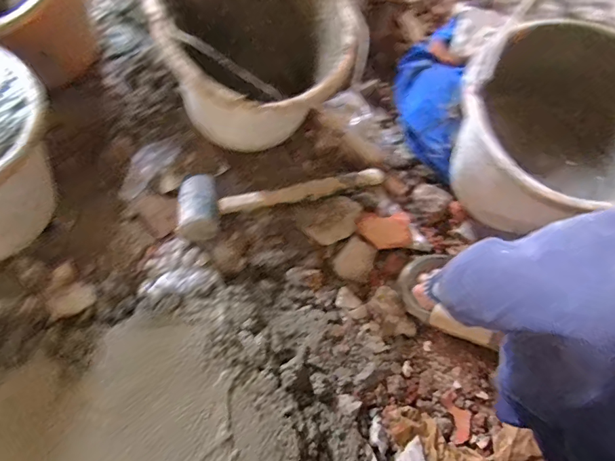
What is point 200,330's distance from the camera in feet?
1.736

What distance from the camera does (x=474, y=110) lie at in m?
0.512

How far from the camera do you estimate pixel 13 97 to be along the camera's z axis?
458mm

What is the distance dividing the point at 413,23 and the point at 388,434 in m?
0.688

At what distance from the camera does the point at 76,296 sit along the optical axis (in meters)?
0.571

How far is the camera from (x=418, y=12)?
2.484ft

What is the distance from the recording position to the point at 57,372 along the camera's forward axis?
49.4cm

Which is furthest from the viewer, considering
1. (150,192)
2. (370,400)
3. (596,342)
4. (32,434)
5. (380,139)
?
(380,139)

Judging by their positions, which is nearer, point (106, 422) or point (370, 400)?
point (106, 422)

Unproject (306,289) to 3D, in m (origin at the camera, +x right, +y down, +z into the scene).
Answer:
(-0.002, 0.090, 0.624)

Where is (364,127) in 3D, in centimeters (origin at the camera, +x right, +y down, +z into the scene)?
(9.7, -17.8, 71.5)

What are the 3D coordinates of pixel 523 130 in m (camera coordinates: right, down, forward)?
(0.340, -0.158, 0.673)

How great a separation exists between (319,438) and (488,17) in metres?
0.756

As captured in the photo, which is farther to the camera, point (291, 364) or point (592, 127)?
point (592, 127)

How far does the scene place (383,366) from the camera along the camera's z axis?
58.3 cm

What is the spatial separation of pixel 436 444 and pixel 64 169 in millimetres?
662

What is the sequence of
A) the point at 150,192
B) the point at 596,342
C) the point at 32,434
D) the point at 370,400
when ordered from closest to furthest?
the point at 596,342 → the point at 32,434 → the point at 370,400 → the point at 150,192

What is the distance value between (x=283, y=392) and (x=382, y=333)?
0.168 meters

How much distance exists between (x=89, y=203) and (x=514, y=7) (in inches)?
35.13

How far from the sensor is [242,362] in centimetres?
52.3

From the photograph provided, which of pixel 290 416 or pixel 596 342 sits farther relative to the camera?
pixel 290 416

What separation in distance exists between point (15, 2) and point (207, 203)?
37.3cm

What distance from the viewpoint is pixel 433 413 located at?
1.881 feet
